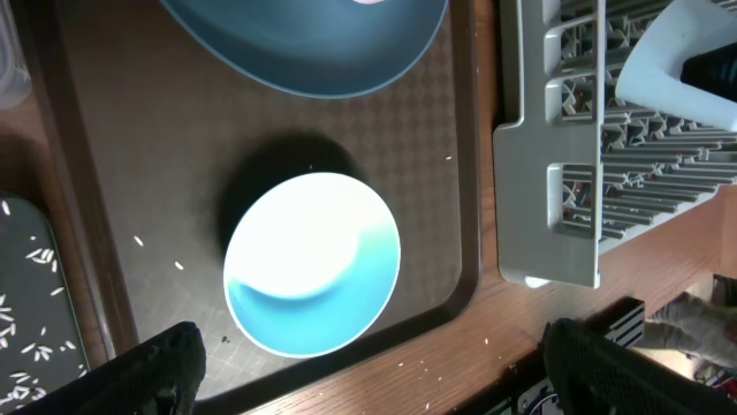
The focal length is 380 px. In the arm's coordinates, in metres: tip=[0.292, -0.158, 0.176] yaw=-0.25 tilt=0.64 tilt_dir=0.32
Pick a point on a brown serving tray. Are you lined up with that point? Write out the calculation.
Brown serving tray: at (173, 133)
Spot straight below the gripper: (225, 227)
Offset right in the picture ≈ -0.029 m
Offset up in the picture ≈ 0.060 m
Picture right, in the arm's axes = (cos(yaw), sin(yaw)) = (cos(-0.25), sin(-0.25)) = (0.969, -0.247)
Picture up, in the arm's axes = (-sin(yaw), cos(yaw)) = (0.247, 0.969)
Move = offset right × picture right + offset up × picture up = -0.029 × (0.969, -0.247) + 0.060 × (0.247, 0.969) = (-0.013, 0.065) m
Target = tip + move = (0.292, -0.158) + (-0.013, 0.065) = (0.279, -0.093) m
Distance to move = √((-0.013)² + 0.065²) = 0.066 m
Lined up (within 0.02 m)? 0.066 ≥ 0.02, so no
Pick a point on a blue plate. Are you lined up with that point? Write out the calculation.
Blue plate: at (311, 271)
Spot straight below the gripper: (225, 227)
Offset right in the picture ≈ 0.061 m
Offset up in the picture ≈ -0.039 m
Picture right, in the arm's axes = (cos(yaw), sin(yaw)) = (cos(-0.25), sin(-0.25)) = (0.969, -0.247)
Picture up, in the arm's axes = (-sin(yaw), cos(yaw)) = (0.247, 0.969)
Move = offset right × picture right + offset up × picture up = 0.061 × (0.969, -0.247) + (-0.039) × (0.247, 0.969) = (0.049, -0.053) m
Target = tip + move = (0.292, -0.158) + (0.049, -0.053) = (0.341, -0.211) m
Distance to move = √(0.049² + (-0.053)²) = 0.072 m
Lined up (within 0.02 m)? 0.072 ≥ 0.02, so no
